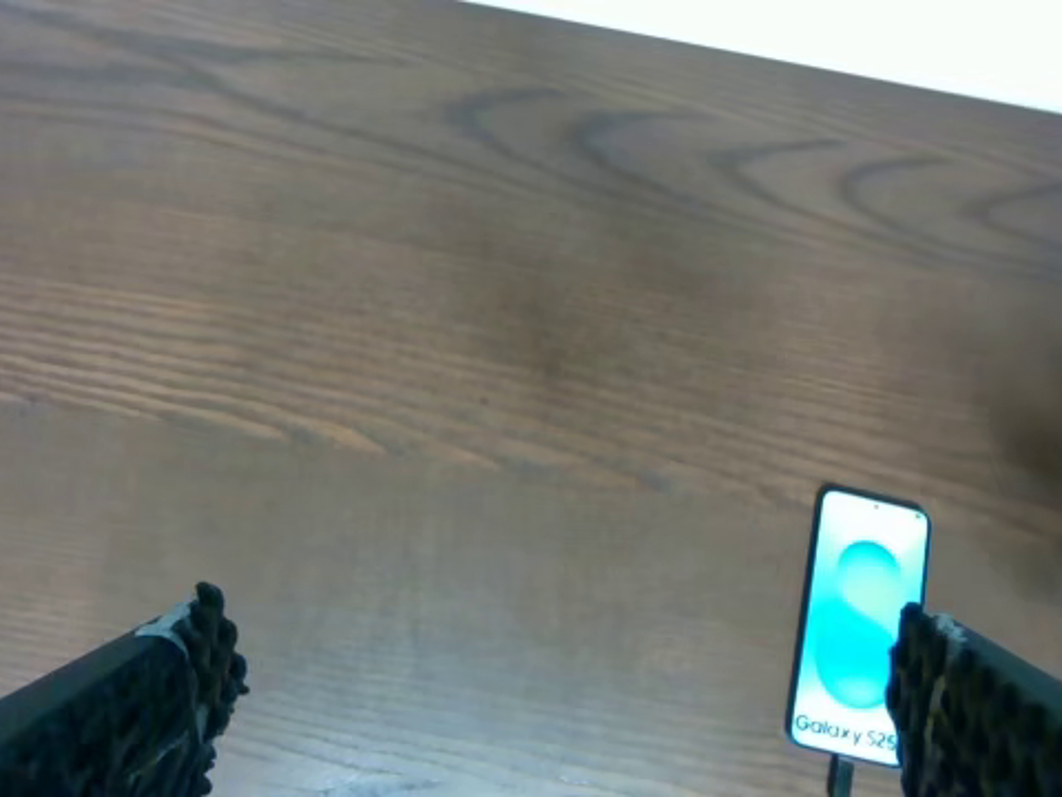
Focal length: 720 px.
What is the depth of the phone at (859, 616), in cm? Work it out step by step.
Actual span ≈ 15.8 cm
Opposite edges: (841, 754), (876, 497)
Span in the image = √((876 − 841)² + (754 − 497)²) = 259 px
Distance = focal length × actual span / span in the image = 720 × 15.8 / 259 = 43.9 cm
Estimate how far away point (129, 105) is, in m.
0.49
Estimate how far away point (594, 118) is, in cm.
53.3
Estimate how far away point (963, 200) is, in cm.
54.9
